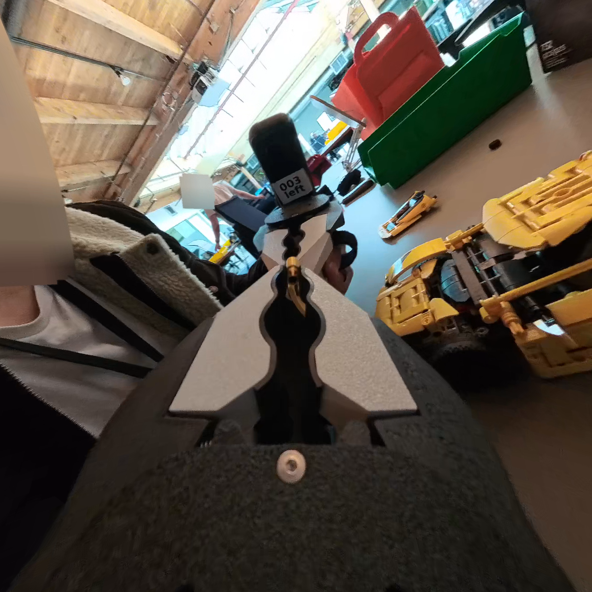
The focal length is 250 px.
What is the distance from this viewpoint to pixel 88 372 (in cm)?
24.9

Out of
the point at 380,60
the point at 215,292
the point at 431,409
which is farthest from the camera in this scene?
the point at 380,60

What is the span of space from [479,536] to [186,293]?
0.34 meters

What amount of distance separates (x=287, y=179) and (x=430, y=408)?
0.842 ft

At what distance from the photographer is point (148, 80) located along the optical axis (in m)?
3.96

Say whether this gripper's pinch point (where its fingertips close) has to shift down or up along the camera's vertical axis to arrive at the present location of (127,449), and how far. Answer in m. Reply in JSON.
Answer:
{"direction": "down", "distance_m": 0.050}

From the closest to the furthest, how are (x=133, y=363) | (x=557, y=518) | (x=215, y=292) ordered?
(x=557, y=518), (x=133, y=363), (x=215, y=292)

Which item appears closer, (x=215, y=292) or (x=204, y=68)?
(x=215, y=292)

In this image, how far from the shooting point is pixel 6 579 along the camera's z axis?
0.475 ft

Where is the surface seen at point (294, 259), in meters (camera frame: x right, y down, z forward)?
(-0.001, -0.022, 0.146)

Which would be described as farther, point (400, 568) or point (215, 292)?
point (215, 292)

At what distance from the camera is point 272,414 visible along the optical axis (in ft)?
0.87

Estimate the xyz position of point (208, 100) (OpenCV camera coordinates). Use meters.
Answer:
(-1.460, -3.250, 4.133)

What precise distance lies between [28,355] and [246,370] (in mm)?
269

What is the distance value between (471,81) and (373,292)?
1.393 feet

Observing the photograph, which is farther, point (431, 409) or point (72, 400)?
point (72, 400)

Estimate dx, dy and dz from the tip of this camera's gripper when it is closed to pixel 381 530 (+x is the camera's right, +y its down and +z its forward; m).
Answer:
(0.015, 0.054, -0.111)

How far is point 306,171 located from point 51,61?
4.44 metres

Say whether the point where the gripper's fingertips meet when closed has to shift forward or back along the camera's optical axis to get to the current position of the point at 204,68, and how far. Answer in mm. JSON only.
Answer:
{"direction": "forward", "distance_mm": 3654}

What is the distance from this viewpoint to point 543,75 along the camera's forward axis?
0.42 meters

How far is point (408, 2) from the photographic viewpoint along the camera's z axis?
4074 mm

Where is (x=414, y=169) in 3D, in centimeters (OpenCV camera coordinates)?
(24.6, -26.1, 51.3)

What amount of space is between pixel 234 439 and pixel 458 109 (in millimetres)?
622

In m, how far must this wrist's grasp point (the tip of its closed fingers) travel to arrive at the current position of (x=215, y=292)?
0.28

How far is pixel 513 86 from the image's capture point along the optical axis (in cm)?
42.9

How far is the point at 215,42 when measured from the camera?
3873 millimetres

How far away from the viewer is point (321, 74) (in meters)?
4.96
